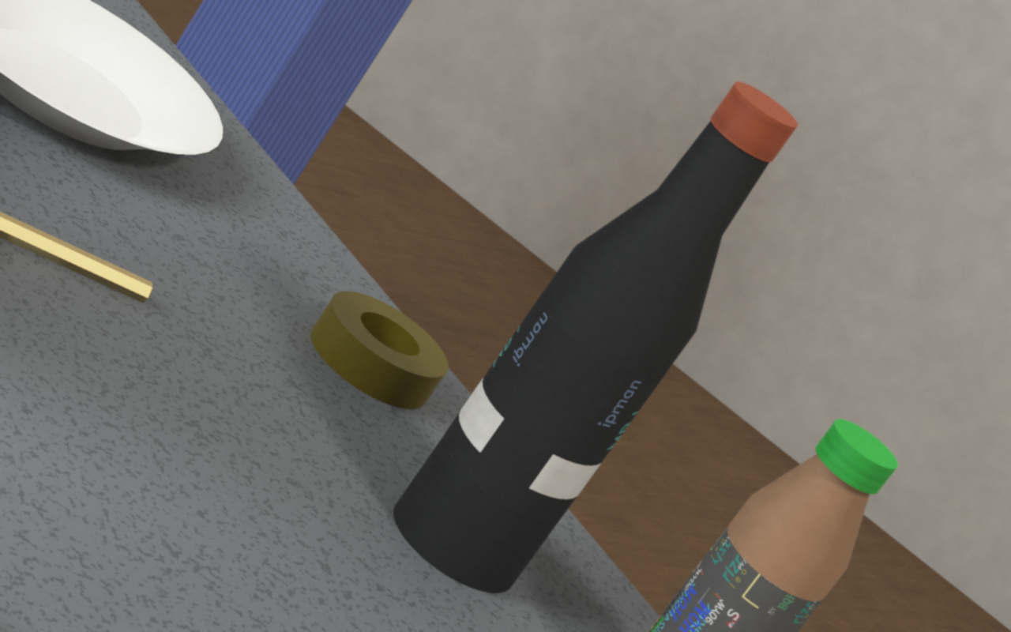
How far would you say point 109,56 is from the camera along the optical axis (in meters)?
1.331

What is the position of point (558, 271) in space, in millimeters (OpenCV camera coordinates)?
(22, -18, 1067)

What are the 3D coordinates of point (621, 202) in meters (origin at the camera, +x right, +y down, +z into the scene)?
(0.183, -0.180, 4.185)

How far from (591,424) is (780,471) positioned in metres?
3.036

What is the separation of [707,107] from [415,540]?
3.074 metres

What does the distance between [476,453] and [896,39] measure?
3.019 m

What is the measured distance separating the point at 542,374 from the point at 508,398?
0.062ft

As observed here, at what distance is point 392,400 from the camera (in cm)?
119.5

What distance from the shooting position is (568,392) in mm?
1053

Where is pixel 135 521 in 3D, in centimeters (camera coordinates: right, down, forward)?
(-13.6, 7.6, 97.4)

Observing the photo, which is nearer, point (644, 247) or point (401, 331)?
point (644, 247)

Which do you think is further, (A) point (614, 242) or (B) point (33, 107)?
(B) point (33, 107)

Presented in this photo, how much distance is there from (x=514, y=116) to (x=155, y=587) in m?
3.313

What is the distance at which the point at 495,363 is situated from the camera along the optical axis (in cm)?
108.0

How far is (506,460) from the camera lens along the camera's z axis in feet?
3.498

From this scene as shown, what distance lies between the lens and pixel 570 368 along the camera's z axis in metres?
1.050

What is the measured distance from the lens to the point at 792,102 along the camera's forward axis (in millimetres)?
4063

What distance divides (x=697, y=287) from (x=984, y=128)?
299.8cm

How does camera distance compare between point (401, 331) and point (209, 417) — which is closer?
point (209, 417)

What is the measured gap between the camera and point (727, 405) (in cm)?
417.2

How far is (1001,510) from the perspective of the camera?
4.041 m
